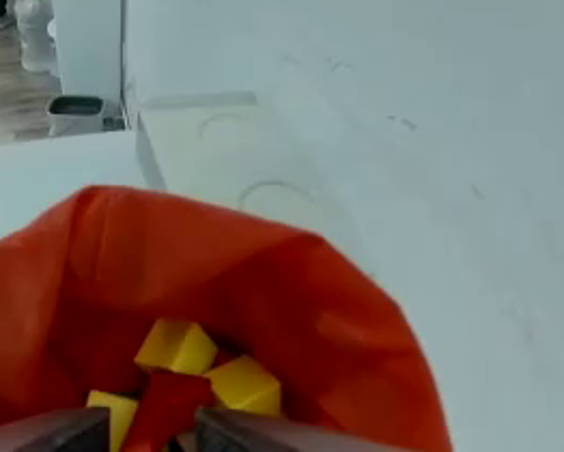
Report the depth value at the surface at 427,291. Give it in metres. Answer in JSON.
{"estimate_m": 0.22}
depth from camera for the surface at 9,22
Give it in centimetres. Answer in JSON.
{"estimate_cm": 165}
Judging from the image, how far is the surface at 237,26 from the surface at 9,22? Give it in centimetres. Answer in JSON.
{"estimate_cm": 261}
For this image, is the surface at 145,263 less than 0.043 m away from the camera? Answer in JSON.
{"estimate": false}
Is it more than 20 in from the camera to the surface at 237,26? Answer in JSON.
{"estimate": false}
